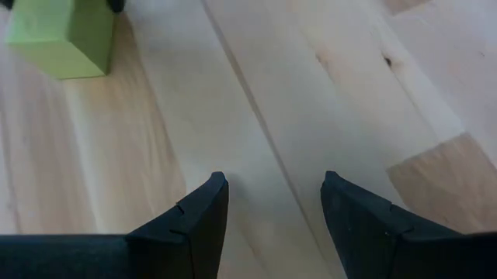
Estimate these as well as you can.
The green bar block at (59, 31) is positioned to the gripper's left.
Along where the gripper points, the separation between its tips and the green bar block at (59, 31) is 2.4 cm.
